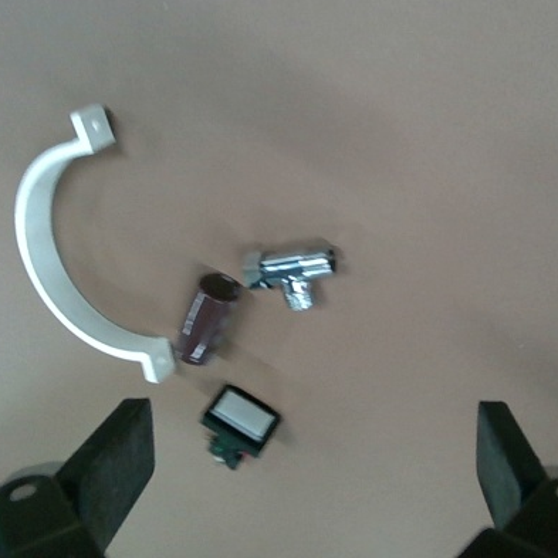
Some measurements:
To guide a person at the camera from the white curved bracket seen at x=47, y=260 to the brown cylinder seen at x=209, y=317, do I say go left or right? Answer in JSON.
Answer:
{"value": "right"}
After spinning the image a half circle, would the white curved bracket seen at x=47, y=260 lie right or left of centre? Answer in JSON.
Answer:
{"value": "right"}
